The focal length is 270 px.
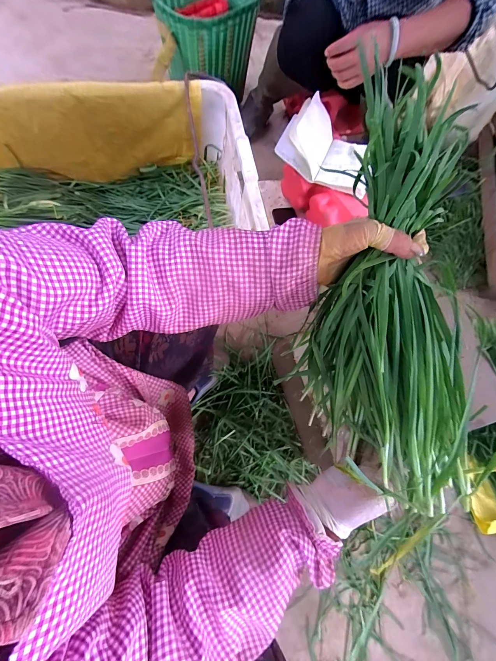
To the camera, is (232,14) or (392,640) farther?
(232,14)

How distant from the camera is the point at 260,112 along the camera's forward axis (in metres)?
1.003

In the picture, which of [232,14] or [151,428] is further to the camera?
[232,14]

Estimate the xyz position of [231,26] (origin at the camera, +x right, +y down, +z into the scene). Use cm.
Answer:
(-5.6, -92.3, 89.0)

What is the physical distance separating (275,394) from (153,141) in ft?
2.351

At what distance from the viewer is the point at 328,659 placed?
0.568 metres

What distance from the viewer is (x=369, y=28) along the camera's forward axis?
0.631 metres

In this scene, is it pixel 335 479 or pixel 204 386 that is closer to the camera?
pixel 335 479

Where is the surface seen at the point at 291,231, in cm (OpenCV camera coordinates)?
(4.6, -10.6, 30.5)

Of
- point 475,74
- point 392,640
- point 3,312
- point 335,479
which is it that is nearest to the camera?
point 3,312

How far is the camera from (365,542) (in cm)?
65.3

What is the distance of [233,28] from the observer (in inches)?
35.77

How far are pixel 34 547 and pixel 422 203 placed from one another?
0.411m

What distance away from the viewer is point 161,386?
0.420 meters

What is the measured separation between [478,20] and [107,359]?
40.44 inches

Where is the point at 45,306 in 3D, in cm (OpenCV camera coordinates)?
(-17.0, -1.9, 22.2)

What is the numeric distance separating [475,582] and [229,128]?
48.35 inches

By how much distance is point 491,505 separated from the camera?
70.8 centimetres

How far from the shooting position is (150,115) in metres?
0.639

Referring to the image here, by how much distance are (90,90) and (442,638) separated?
1.427 m

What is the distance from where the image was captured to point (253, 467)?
0.686m

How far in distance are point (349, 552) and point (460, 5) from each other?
4.100ft

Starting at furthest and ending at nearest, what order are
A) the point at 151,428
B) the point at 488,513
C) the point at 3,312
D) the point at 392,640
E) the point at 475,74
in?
the point at 475,74
the point at 488,513
the point at 392,640
the point at 151,428
the point at 3,312
